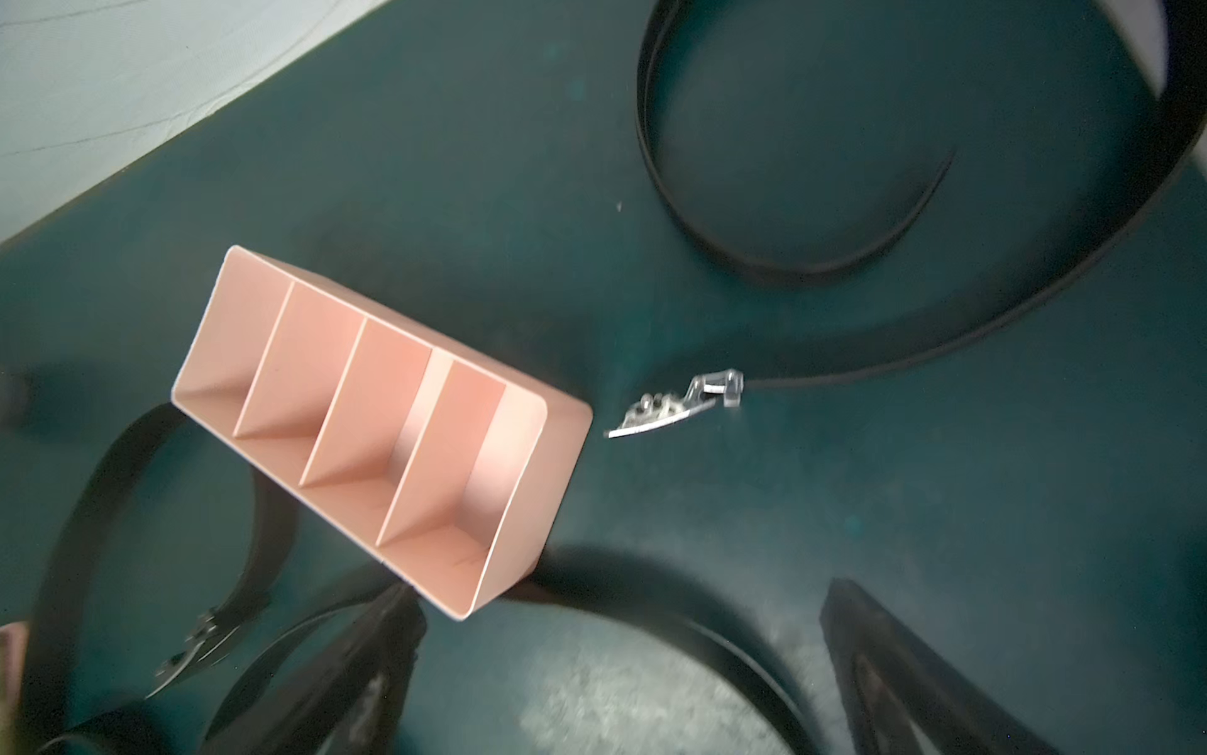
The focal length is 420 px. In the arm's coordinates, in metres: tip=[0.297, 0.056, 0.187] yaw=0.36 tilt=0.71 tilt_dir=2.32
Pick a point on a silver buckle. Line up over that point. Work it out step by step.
Silver buckle: pixel (660, 410)
Going straight down, the gripper lands at: (701, 514)
Gap right in the picture ≈ -0.016 m
Gap up in the picture ≈ 0.056 m
Picture right, in the arm's axes = (cos(yaw), sin(yaw)) = (cos(0.36), sin(0.36)) = (0.936, 0.352)
Picture up, in the arm's axes = (-sin(yaw), cos(yaw)) = (-0.352, 0.936)
Move = gap right × picture right + gap up × picture up = -0.016 × (0.936, 0.352) + 0.056 × (-0.352, 0.936) = (-0.035, 0.047) m
New position = tip + move = (0.297, 0.056) + (-0.035, 0.047) = (0.262, 0.103) m
Distance to move = √((-0.035)² + 0.047²) = 0.059 m
Lined up before moving (within 0.02 m)? 0.059 ≥ 0.02, so no
